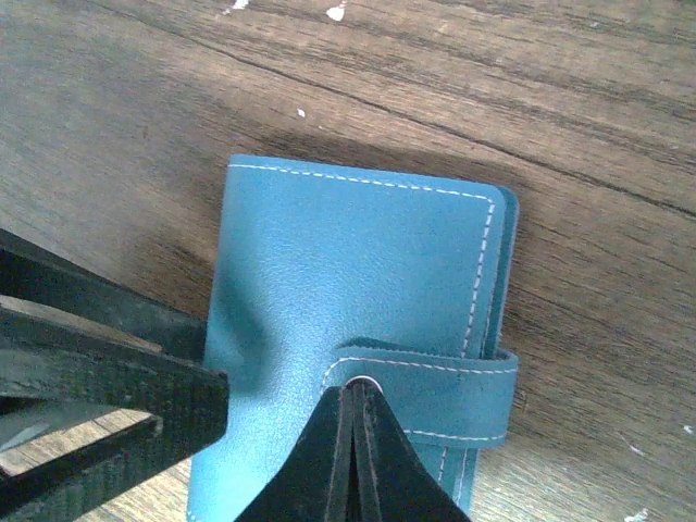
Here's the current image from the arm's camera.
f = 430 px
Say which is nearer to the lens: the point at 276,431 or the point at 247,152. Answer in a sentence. The nearer to the camera, of the point at 276,431 and the point at 247,152, is the point at 276,431.
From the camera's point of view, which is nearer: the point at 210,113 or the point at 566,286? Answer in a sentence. The point at 210,113 and the point at 566,286 differ in depth, and the closer of them is the point at 566,286.
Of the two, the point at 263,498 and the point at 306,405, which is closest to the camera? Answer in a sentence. Measured from the camera, the closer of the point at 263,498 and the point at 306,405 is the point at 263,498.
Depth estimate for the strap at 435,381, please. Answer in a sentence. The camera depth at the strap at 435,381 is 9.7 centimetres.
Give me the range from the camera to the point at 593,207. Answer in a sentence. The depth of the point at 593,207 is 10.5 centimetres.
